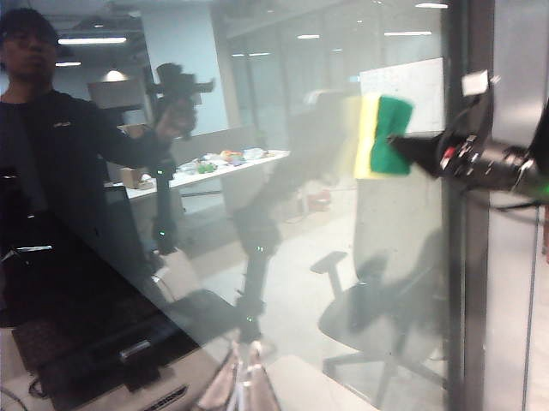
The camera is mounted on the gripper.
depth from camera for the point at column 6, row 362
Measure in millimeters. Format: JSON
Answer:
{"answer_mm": 1133}
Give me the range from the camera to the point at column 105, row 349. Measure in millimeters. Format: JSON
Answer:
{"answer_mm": 1154}
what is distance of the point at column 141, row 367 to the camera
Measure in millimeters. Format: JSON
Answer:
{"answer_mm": 1051}
